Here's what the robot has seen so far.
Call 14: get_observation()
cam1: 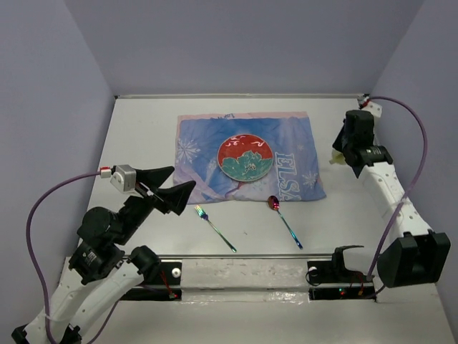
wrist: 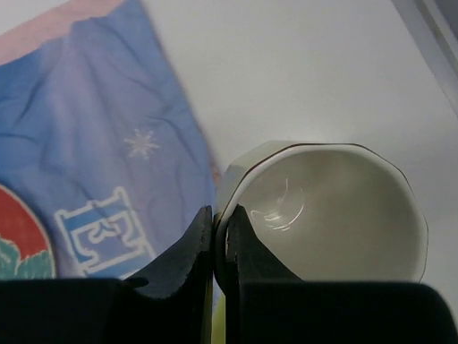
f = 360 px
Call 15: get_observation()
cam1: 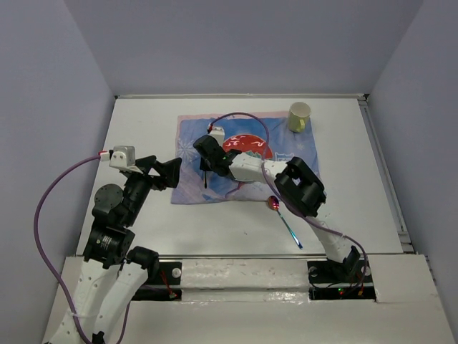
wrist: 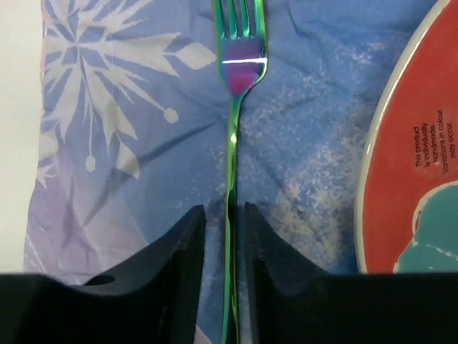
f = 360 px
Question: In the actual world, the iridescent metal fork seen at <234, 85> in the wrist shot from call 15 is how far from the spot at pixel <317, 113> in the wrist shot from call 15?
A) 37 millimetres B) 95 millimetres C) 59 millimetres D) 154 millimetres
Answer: A)

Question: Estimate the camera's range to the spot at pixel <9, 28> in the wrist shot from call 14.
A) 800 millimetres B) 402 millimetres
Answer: B)

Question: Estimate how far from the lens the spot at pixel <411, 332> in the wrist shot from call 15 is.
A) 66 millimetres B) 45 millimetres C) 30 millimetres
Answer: C)

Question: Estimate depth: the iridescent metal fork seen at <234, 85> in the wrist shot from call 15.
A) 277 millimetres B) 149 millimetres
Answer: B)

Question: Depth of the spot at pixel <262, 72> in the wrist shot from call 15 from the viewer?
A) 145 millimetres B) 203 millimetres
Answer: A)

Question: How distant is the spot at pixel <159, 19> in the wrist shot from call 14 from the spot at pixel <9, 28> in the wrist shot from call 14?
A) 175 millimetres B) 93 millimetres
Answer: A)

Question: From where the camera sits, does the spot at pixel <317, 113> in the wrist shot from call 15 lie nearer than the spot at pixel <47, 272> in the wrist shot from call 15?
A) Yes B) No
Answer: A)

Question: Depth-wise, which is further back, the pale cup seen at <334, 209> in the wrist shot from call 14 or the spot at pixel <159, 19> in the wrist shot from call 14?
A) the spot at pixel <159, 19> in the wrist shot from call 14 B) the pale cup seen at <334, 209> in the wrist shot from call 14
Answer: A)

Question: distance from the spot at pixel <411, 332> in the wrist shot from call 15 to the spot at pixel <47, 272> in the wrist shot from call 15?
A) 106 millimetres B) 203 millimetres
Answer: B)

